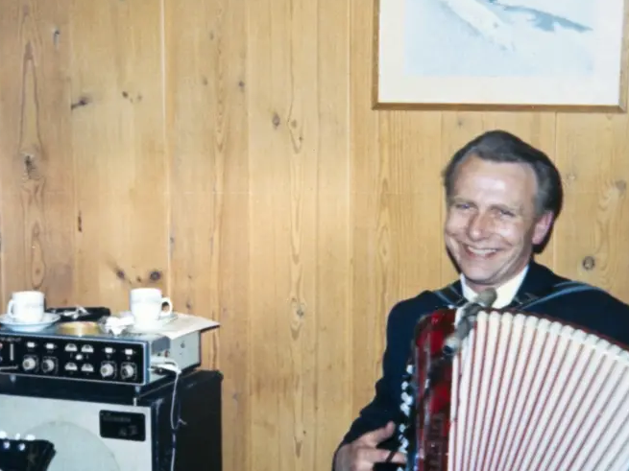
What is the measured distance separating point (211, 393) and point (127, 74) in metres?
0.75

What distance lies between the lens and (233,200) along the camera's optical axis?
2488 millimetres

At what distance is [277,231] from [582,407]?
97 cm

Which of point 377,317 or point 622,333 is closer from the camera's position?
point 622,333

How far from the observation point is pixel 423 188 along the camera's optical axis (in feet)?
7.82

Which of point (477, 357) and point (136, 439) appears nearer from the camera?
point (477, 357)

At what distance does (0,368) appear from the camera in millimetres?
2316

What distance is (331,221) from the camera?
8.01 ft

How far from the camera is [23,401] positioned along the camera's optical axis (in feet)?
7.51

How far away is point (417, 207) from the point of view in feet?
7.84

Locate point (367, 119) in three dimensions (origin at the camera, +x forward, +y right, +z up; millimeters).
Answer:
(2401, 112, 247)

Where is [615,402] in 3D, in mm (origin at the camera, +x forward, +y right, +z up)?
(1648, 438, -245)

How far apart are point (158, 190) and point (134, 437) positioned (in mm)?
597

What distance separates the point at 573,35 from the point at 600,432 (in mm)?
923

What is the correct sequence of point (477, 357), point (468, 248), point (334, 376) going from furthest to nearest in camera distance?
point (334, 376) → point (468, 248) → point (477, 357)

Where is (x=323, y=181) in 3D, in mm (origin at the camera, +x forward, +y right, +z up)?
(2435, 18, 117)

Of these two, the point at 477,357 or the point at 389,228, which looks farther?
the point at 389,228

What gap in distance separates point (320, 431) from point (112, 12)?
1.06 m

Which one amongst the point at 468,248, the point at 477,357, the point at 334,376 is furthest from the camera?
the point at 334,376

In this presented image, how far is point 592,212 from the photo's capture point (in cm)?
230

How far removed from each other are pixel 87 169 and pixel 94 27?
0.32 meters

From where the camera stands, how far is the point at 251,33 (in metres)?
2.44

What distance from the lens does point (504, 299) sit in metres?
2.09
